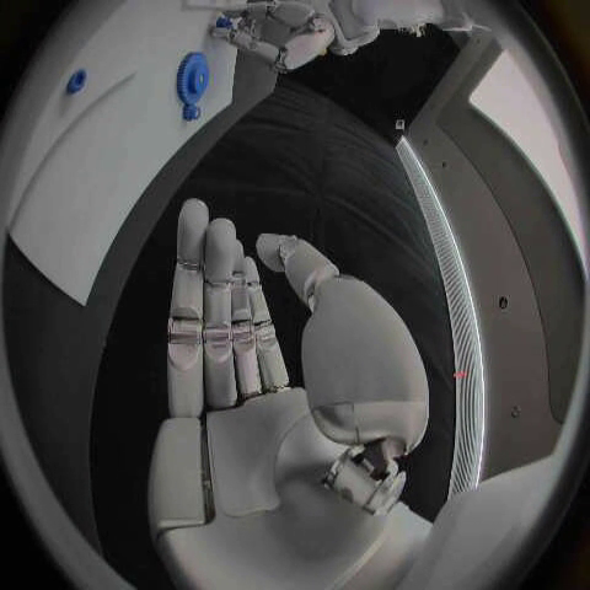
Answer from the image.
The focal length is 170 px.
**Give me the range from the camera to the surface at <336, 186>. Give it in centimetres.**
Around 106.0 cm.

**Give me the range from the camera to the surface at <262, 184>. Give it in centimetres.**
Around 84.6 cm.

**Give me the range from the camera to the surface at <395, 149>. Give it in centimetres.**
Around 225.1 cm.

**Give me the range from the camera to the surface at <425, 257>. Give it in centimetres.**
Around 124.1 cm.

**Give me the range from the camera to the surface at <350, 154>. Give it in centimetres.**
Around 135.5 cm.

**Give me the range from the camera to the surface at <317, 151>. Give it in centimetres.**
Around 115.0 cm.

